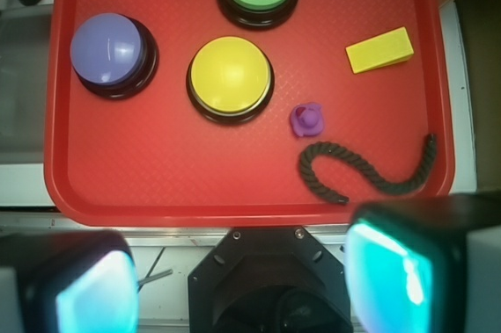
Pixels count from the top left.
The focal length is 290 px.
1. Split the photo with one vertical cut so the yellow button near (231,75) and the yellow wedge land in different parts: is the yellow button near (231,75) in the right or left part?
left
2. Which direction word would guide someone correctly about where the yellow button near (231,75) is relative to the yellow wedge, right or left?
left
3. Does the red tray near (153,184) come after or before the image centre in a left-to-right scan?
before
